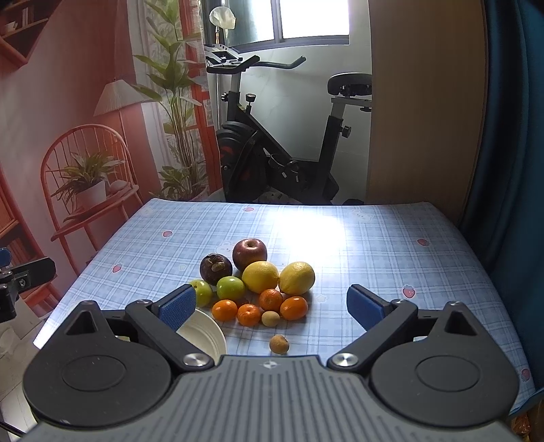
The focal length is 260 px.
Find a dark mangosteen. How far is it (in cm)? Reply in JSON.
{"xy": [215, 269], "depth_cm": 42.4}
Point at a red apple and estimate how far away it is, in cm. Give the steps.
Position in the image: (249, 253)
Edges: (232, 260), (264, 245)
Span in the image = sqrt((264 - 232)**2 + (260 - 245)**2) = 35 px
Actual span ~ 6.5 cm
Distance from the camera = focal length * actual span / span in the image = 260 * 6.5 / 35 = 48.3 cm
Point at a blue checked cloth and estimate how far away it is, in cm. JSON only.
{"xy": [373, 244], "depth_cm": 50.9}
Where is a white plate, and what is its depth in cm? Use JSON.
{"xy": [203, 334], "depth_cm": 36.1}
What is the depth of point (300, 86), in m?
1.275
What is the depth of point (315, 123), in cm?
135.6
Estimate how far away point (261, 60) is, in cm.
129.0
